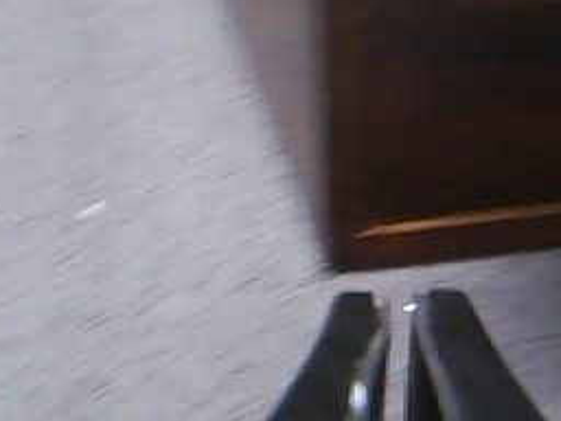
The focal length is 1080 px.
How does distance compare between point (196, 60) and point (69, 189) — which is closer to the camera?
point (69, 189)

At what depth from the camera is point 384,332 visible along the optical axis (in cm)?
10.2

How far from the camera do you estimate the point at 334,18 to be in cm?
27.5

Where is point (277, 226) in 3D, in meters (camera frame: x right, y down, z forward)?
(-0.001, 0.005, 0.345)

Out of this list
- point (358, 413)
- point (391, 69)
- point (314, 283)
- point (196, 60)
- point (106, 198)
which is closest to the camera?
point (358, 413)

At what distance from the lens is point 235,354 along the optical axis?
29.3 cm

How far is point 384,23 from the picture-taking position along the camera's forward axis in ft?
0.911

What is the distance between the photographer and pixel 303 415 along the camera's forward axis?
3.32 inches

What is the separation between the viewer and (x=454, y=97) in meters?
0.292

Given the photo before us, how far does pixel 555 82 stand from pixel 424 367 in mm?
216

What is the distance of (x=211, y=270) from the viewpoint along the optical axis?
0.326 m

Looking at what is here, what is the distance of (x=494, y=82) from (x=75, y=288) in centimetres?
13.2

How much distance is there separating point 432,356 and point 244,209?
0.867 ft

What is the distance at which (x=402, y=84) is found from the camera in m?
0.288

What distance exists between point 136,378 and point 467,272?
96 millimetres

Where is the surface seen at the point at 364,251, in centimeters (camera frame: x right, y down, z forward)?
(2.4, 1.2, 31.2)

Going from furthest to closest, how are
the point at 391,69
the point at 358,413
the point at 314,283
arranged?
the point at 314,283 > the point at 391,69 > the point at 358,413

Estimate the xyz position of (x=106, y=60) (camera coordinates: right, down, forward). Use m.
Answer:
(-0.074, -0.064, 0.468)

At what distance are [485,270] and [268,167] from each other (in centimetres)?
9.7

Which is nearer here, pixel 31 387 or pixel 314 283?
pixel 31 387

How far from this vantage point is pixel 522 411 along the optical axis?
0.269ft

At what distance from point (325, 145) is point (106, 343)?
0.252ft

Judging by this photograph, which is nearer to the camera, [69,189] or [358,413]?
[358,413]
